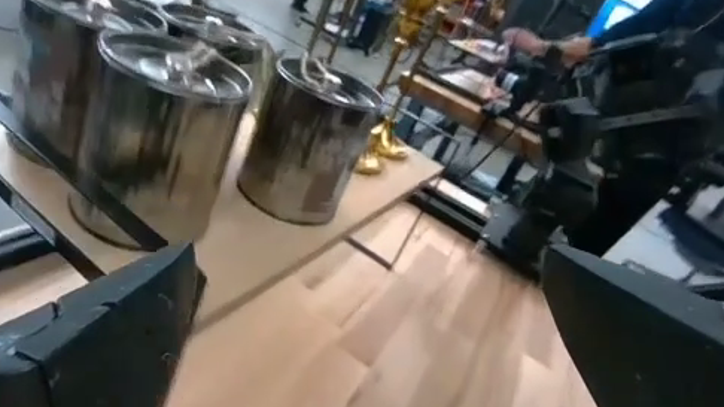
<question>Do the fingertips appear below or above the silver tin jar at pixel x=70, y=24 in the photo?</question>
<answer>Below.</answer>
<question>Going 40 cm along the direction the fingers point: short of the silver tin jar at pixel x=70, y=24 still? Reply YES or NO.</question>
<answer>NO.</answer>
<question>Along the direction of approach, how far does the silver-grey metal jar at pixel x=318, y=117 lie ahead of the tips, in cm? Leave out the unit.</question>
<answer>20.7</answer>
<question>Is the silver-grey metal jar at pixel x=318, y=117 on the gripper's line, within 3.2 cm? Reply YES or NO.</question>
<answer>YES.</answer>
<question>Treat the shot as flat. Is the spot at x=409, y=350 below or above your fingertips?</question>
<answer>Below.</answer>
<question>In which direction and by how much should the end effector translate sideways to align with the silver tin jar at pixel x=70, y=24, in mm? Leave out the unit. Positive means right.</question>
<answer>-140</answer>
